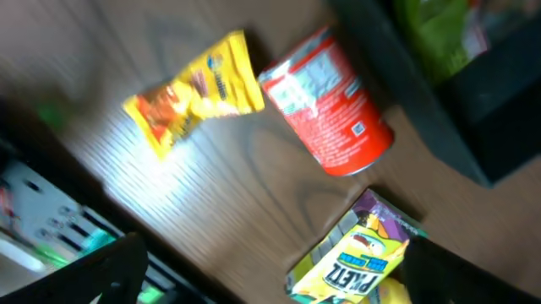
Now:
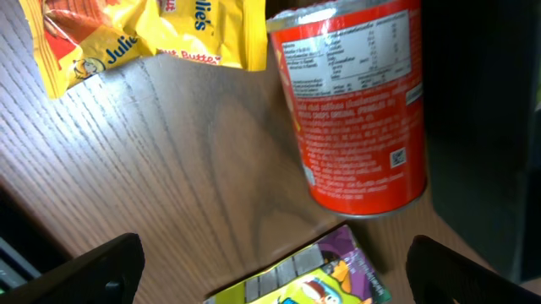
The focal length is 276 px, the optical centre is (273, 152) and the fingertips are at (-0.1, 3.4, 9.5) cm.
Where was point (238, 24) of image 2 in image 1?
[242, 88]
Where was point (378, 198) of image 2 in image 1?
[358, 157]
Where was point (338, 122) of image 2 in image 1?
[313, 121]
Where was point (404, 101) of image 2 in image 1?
[345, 96]
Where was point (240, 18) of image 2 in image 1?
[242, 85]
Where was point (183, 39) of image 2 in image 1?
[217, 107]
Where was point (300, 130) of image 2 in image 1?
[299, 133]
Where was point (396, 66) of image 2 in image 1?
[331, 79]
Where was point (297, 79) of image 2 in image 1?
[283, 106]
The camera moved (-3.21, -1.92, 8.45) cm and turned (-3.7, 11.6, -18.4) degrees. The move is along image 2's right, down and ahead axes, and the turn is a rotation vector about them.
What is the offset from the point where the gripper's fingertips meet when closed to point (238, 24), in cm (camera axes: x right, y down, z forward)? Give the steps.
Same point in image 1: (242, 88)
Lens distortion: small
Without the rotation = (242, 88) rotated by (3.7, -11.6, 18.4) degrees = (210, 50)
Disparity in x = 210 − 238 = -28 px
Pixels from centre = 210 − 273 = -63 px
Depth = (focal length × move right − pixels from centre × move ahead) ÷ disparity = (276 × (-3.21) − (-63) × 8.45) ÷ (-28) = (-885.96 − (-532.35)) ÷ (-28) = -353.61 ÷ (-28) = 12.6 cm
Right of the camera = (x − centre x) × depth ÷ focal length = (238 − 273) × 12.6 ÷ 276 = -1.6 cm
Down from the camera = (y − centre y) × depth ÷ focal length = (24 − 152) × 12.6 ÷ 276 = -5.8 cm
From the fingertips = (right, down, depth) − fingertips = (-1.6, -5.8, 12.6) − (-0.1, 3.4, 9.5) = (-1.5, -9.2, 3.1) cm
Between the fingers? no
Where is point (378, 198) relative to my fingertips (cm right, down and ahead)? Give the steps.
Same point in image 1: (358, 157)
Lens distortion: small
Without the rotation = (358, 157) rotated by (3.7, -11.6, 18.4) degrees = (298, 156)
Disparity in x = 298 − 378 = -80 px
Pixels from centre = 298 − 273 = 25 px
Depth = (focal length × move right − pixels from centre × move ahead) ÷ disparity = (276 × (-3.21) − 25 × 8.45) ÷ (-80) = (-885.96 − 211.25) ÷ (-80) = -1097.21 ÷ (-80) = 13.7 cm
Right of the camera = (x − centre x) × depth ÷ focal length = (378 − 273) × 13.7 ÷ 276 = 5.2 cm
Down from the camera = (y − centre y) × depth ÷ focal length = (198 − 152) × 13.7 ÷ 276 = 2.3 cm
From the fingertips = (right, down, depth) − fingertips = (5.2, 2.3, 13.7) − (-0.1, 3.4, 9.5) = (5.3, -1.1, 4.2) cm
Between the fingers? no
